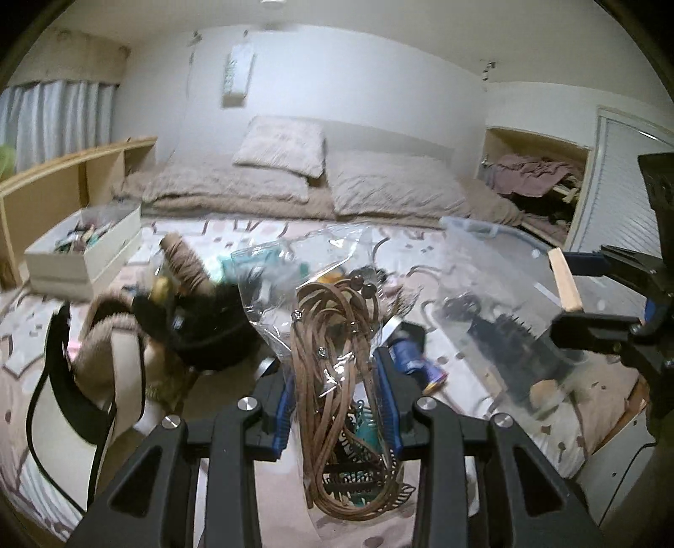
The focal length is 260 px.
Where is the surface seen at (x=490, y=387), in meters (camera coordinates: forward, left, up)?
(0.349, -0.258, -0.161)

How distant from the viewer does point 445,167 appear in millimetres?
1163

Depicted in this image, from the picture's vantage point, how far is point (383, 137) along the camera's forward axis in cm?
122.3

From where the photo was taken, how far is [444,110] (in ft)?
3.79

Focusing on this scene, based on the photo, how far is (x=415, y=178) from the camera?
105.6 cm

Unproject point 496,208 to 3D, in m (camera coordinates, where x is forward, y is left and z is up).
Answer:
(1.085, -0.828, 0.416)

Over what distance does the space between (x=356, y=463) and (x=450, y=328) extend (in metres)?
0.45

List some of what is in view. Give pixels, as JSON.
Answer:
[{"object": "clear bin", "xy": [496, 270]}]

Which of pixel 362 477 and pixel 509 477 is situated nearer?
pixel 509 477

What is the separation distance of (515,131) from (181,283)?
1698mm

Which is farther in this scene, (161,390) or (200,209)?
(200,209)

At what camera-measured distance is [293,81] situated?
3.203 feet

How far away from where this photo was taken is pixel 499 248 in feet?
1.67

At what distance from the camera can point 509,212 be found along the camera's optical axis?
1084 millimetres

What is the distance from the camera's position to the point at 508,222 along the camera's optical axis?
109.2 centimetres

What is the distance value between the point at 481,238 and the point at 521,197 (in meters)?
1.10

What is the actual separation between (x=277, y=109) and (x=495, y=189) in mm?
1310

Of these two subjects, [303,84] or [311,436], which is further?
[303,84]
